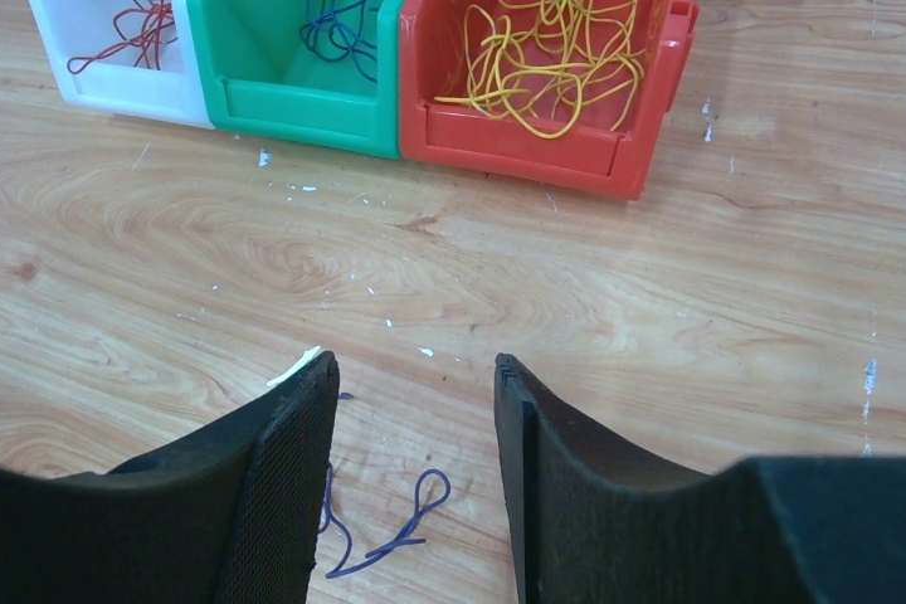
[request] How should the gripper move laterally to line up with the red plastic bin near [594, 160]: to the right or to the left?
[reply] right
[request] Which horizontal side of the robot's hand does the green plastic bin near [282, 95] occupy in the photo?
[reply] left
[request] Which way across the photo must the small white plastic bin near [123, 88] be dragged so that it reaches the green plastic bin near [282, 95]? Answer right or left.
[reply] right
